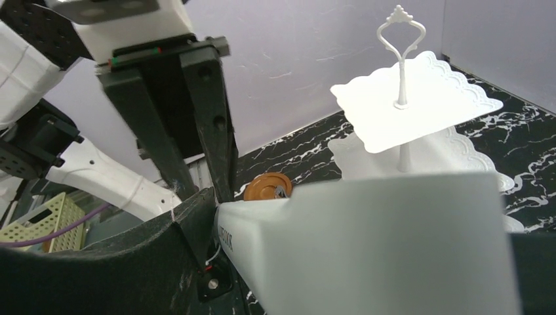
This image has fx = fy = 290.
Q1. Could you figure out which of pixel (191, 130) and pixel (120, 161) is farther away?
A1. Pixel (120, 161).

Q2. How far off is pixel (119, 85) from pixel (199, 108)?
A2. 1.8 inches.

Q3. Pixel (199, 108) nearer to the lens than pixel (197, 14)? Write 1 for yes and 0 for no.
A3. 1

